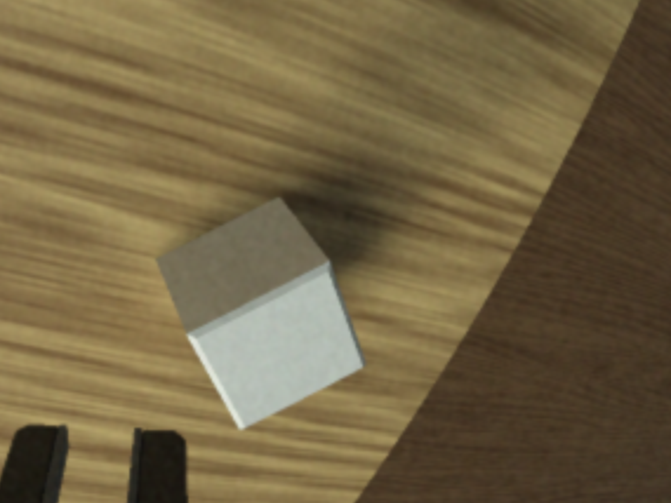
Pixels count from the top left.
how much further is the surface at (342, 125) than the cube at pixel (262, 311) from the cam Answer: 24 millimetres
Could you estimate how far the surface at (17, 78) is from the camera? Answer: 143 millimetres
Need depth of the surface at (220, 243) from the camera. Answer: 174 millimetres
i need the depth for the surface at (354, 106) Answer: 179 millimetres
